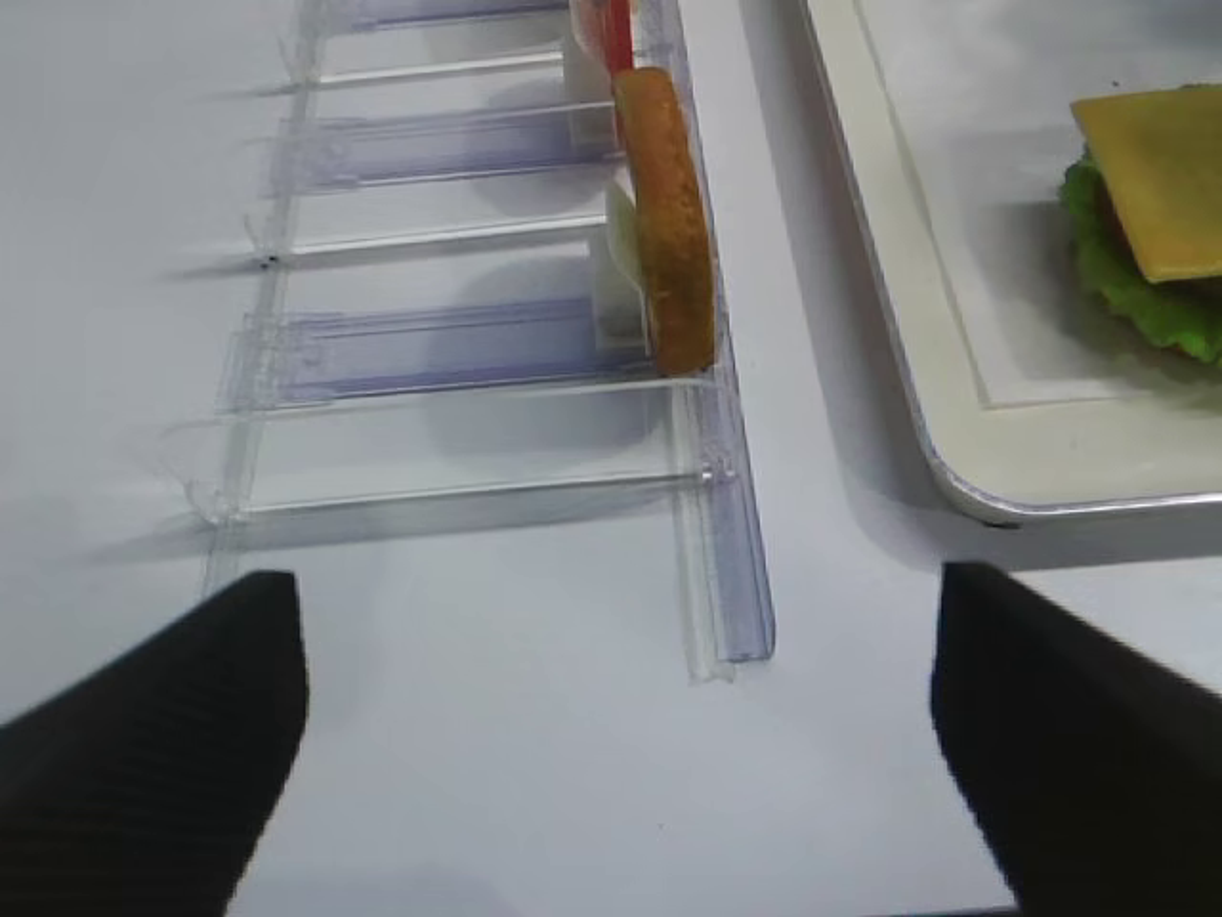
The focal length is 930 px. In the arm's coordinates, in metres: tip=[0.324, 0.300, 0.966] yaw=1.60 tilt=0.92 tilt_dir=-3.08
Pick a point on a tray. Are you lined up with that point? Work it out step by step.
Tray: at (1093, 447)
Going straight down, the gripper lands at: (639, 826)
Error right in the image: about 0.154 m
Error up in the image: about 0.113 m
Image right, in the arm's axes = (cos(yaw), sin(yaw)) = (cos(1.60), sin(1.60)) = (-0.029, 1.000)
Image up, in the arm's axes = (-sin(yaw), cos(yaw)) = (-1.000, -0.029)
Move = error right * image right + error up * image up = 0.154 * (-0.029, 1.000) + 0.113 * (-1.000, -0.029) = (-0.117, 0.151) m
Goal = tip + move = (0.324, 0.300) + (-0.117, 0.151) = (0.207, 0.451) m
Distance to move = sqrt((-0.117)^2 + 0.151^2) = 0.191 m
Lined up (within 0.02 m)? 0.191 >= 0.02, so no
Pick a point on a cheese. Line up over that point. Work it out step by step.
Cheese: at (1156, 142)
Going straight down, the gripper lands at: (639, 826)
Error right in the image: about 0.182 m
Error up in the image: about 0.204 m
Image right, in the arm's axes = (cos(yaw), sin(yaw)) = (cos(1.60), sin(1.60)) = (-0.029, 1.000)
Image up, in the arm's axes = (-sin(yaw), cos(yaw)) = (-1.000, -0.029)
Move = error right * image right + error up * image up = 0.182 * (-0.029, 1.000) + 0.204 * (-1.000, -0.029) = (-0.209, 0.176) m
Goal = tip + move = (0.324, 0.300) + (-0.209, 0.176) = (0.115, 0.476) m
Distance to move = sqrt((-0.209)^2 + 0.176^2) = 0.273 m
Lined up before moving (within 0.02 m)? 0.273 >= 0.02, so no
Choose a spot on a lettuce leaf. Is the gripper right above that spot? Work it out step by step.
Lettuce leaf: at (1177, 316)
Going straight down, the gripper lands at: (639, 826)
Error right in the image: about 0.184 m
Error up in the image: about 0.151 m
Image right, in the arm's axes = (cos(yaw), sin(yaw)) = (cos(1.60), sin(1.60)) = (-0.029, 1.000)
Image up, in the arm's axes = (-sin(yaw), cos(yaw)) = (-1.000, -0.029)
Move = error right * image right + error up * image up = 0.184 * (-0.029, 1.000) + 0.151 * (-1.000, -0.029) = (-0.156, 0.180) m
Goal = tip + move = (0.324, 0.300) + (-0.156, 0.180) = (0.168, 0.480) m
Distance to move = sqrt((-0.156)^2 + 0.180^2) = 0.238 m
Lined up (within 0.02 m)? 0.238 >= 0.02, so no
